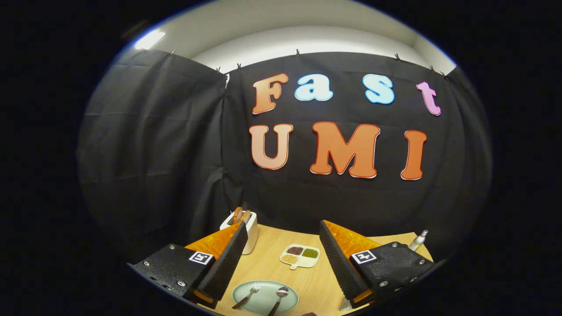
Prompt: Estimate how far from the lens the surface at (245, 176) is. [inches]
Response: 39.5 in.

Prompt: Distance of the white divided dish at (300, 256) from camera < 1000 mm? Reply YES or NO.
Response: YES

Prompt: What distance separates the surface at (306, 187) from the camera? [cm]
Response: Its depth is about 81.1 cm.

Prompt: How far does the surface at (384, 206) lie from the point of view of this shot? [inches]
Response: Somewhere near 24.7 in.

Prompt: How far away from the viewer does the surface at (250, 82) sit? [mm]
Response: The camera is 901 mm from the surface at (250, 82).

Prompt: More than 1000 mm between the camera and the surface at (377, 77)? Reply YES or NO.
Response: NO

